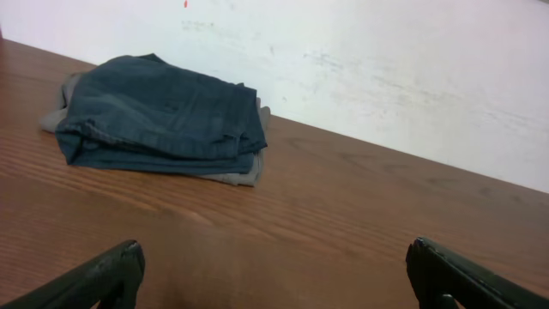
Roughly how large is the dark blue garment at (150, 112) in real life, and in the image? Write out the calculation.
Real size ~ 25.7 cm
Edge pixels: (68, 107), (259, 120)
Size in the image = sqrt((259 - 68)**2 + (120 - 107)**2) = 191 px
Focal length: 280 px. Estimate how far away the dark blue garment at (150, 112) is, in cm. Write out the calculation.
Depth = focal length * real size / size in the image = 280 * 25.7 / 191 = 37.7 cm
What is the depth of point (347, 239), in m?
0.354
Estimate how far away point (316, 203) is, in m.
0.397
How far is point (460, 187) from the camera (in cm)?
58.1
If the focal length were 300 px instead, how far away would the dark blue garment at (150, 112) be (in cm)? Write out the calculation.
Depth = focal length * real size / size in the image = 300 * 25.7 / 191 = 40.4 cm
